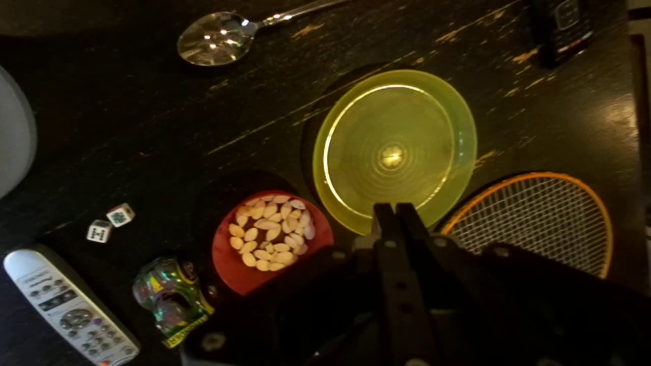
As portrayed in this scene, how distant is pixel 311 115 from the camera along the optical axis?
38.0 cm

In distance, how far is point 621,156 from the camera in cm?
48.0

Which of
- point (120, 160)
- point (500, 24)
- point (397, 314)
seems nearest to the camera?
point (397, 314)

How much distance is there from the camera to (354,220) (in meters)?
0.418

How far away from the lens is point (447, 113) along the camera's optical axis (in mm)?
409

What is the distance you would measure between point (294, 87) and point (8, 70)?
0.802 feet

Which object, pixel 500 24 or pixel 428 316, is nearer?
pixel 428 316

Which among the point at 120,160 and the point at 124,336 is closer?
the point at 120,160

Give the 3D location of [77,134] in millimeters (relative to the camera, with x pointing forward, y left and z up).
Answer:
(343, 230, 47)

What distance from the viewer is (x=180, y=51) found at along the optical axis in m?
0.329

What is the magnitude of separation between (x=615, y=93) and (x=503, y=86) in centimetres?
15.2

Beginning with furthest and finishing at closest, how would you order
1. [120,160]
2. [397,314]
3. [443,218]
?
[443,218]
[120,160]
[397,314]

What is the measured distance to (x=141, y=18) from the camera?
328 mm

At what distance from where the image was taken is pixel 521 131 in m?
0.437

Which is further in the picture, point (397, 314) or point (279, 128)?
point (279, 128)

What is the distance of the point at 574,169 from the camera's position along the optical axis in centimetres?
47.1

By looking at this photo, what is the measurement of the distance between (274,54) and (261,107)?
5.1cm

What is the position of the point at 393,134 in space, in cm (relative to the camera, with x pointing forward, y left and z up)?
(40.5, -7.1, 5.6)

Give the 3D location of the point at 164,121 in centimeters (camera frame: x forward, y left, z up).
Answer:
(35.3, 15.5, 6.1)

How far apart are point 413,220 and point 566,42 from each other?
0.366 metres

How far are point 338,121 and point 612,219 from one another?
41.7cm

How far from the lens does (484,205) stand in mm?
458

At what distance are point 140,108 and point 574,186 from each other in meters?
0.511
